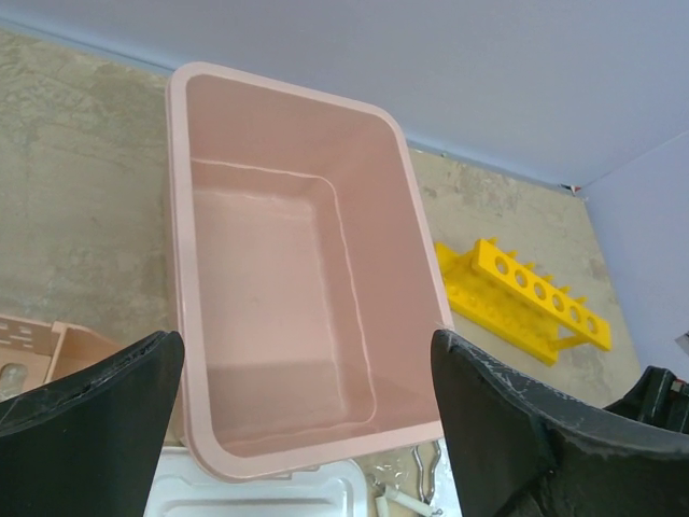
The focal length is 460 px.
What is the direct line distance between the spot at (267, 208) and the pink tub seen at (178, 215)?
roughly 0.215 m
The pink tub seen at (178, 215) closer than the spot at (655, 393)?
yes
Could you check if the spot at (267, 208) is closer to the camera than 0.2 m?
no
